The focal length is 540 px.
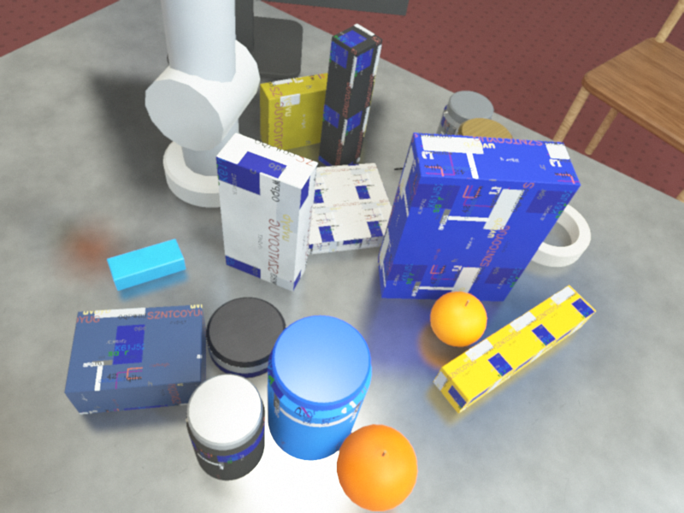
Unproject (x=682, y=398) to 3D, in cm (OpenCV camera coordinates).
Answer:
(39.4, 16.4, 62.4)

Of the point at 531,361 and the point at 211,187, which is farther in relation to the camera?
the point at 211,187

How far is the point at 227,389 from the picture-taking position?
1.512ft

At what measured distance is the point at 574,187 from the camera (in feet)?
1.683

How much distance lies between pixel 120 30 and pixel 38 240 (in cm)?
46.1

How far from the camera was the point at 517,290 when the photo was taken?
690 millimetres

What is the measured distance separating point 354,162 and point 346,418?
0.432 meters

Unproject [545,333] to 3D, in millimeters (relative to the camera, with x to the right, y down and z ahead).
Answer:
(229, 87, 608)

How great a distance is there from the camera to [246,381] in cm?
46.7

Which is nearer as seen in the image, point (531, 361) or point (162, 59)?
point (531, 361)

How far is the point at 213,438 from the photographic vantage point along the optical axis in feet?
1.428

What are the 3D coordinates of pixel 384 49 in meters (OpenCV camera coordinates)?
(0.179, -0.879, 2.287)

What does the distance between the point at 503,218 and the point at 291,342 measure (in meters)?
0.251

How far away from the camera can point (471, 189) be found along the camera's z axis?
1.671 ft

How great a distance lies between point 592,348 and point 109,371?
541 millimetres

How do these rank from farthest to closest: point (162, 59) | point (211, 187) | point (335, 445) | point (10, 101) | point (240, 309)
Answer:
point (162, 59), point (10, 101), point (211, 187), point (240, 309), point (335, 445)

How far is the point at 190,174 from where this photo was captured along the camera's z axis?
2.286 ft

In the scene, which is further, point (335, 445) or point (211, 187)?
point (211, 187)

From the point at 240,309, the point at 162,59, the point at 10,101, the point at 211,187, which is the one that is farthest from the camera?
the point at 162,59

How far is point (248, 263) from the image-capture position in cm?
64.0

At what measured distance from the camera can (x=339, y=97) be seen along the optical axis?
2.247 feet

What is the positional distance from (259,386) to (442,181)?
285 millimetres

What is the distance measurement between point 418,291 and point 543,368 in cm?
16.8
